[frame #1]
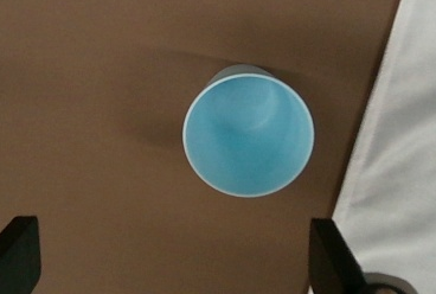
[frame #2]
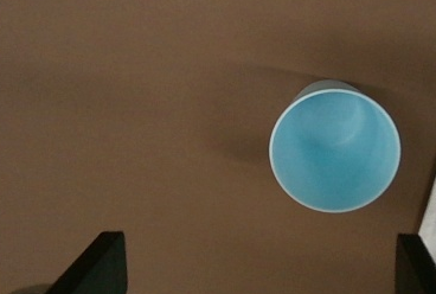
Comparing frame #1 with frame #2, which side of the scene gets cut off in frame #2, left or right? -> right
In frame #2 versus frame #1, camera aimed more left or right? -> left
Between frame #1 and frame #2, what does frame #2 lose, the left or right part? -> right
